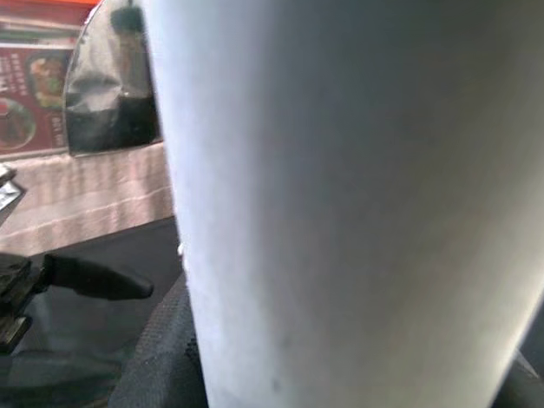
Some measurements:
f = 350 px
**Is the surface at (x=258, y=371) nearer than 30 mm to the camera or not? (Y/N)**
N

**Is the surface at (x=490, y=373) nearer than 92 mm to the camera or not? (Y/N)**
Y

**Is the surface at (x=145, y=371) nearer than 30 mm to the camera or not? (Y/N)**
N

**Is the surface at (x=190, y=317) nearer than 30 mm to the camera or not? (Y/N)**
N

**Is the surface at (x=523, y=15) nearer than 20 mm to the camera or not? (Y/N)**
N

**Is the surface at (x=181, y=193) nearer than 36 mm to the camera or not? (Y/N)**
N

